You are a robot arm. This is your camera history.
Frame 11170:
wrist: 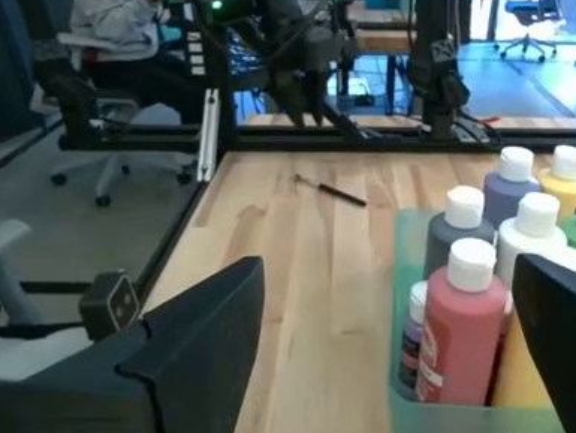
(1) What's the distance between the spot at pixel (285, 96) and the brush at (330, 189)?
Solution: 15.2 centimetres.
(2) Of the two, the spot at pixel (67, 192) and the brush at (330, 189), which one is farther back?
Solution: The spot at pixel (67, 192).
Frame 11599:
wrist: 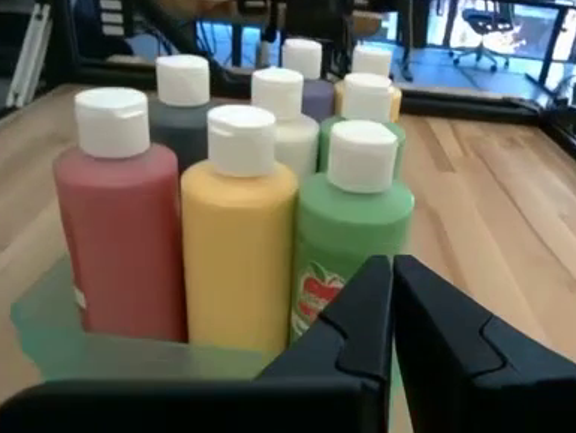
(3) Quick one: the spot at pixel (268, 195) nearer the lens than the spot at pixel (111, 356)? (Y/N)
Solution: Y.
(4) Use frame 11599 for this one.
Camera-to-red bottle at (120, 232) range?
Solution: 21.4 centimetres.
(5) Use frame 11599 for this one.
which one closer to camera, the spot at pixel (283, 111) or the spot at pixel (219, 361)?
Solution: The spot at pixel (219, 361).
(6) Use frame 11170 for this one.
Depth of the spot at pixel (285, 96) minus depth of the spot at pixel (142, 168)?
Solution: -216.1 centimetres.
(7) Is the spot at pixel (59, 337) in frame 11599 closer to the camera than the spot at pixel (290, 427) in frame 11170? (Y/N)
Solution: Y.
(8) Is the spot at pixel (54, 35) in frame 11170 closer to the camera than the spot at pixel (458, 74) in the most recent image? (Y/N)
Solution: Y.
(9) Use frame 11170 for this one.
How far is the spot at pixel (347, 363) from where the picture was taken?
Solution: 42.7 centimetres.
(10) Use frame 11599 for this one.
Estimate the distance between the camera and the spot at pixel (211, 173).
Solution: 20.3 centimetres.
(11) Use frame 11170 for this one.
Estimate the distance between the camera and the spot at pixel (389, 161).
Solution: 78.2 centimetres.
